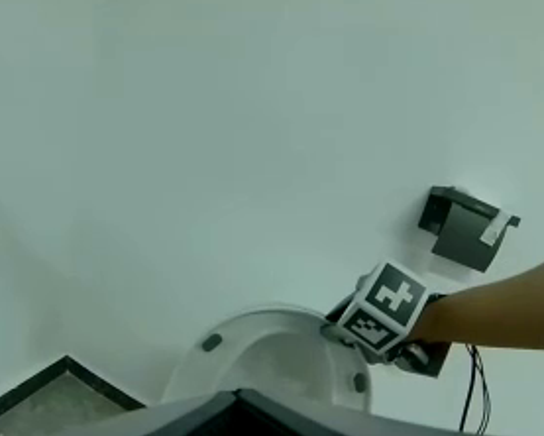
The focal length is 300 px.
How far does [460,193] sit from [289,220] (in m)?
0.376

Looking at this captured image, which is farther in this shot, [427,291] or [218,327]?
[218,327]

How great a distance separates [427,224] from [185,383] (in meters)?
0.608

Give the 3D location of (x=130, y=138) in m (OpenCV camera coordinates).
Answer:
(-0.404, -0.241, 0.794)

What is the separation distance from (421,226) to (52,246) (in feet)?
3.615

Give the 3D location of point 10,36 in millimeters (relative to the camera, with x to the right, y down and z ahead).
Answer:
(-619, -480, 513)

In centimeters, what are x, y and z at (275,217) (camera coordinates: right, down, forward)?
(1.0, -0.3, 73.5)

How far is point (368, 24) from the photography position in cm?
62.9

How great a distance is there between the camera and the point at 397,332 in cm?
29.0

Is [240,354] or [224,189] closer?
[240,354]

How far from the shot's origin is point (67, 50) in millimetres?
692

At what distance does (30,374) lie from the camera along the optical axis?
79.6 centimetres

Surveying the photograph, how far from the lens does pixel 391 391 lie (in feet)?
2.305

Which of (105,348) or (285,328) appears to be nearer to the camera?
(285,328)

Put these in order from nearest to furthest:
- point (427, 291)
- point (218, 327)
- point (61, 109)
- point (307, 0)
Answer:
point (427, 291)
point (218, 327)
point (307, 0)
point (61, 109)

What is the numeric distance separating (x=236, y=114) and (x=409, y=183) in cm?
43.7

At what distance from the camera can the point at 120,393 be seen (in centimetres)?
92.2

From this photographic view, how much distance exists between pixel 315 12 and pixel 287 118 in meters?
0.268

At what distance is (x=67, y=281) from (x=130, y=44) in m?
0.852

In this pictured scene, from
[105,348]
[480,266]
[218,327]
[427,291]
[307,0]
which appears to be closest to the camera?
[427,291]

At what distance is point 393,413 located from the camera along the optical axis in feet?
2.319

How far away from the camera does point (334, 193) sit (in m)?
0.697

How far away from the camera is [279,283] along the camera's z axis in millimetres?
753
